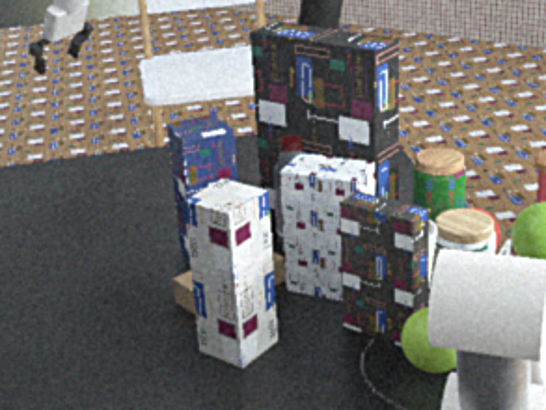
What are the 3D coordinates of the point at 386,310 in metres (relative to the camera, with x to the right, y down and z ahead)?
(0.132, 0.123, 1.151)

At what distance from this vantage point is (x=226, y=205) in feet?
3.50

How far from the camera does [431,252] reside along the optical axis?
1.19m

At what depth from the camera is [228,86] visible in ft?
9.61

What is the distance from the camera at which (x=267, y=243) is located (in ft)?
3.67

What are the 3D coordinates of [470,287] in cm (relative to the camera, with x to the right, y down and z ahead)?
(12.0, 5.0, 60.4)

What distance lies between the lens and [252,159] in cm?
168.6

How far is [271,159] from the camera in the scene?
1.42 m

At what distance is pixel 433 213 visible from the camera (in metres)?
1.35

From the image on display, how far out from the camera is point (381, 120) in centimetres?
129.5

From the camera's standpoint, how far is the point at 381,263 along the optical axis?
1129 mm

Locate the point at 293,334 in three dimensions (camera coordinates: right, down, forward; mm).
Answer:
(25, 157, 1194)
